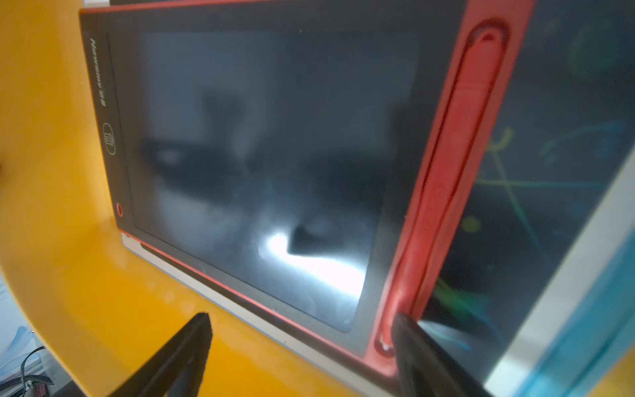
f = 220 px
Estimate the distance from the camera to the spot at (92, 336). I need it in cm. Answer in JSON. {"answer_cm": 15.5}
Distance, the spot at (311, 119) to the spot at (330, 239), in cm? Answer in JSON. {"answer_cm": 4.9}
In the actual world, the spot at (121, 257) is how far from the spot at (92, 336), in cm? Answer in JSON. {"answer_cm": 6.7}
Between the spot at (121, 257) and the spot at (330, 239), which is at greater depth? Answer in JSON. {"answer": "spot at (121, 257)"}
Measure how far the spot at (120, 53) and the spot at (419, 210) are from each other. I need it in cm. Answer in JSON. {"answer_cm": 17.6}
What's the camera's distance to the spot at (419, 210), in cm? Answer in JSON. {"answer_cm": 8.0}
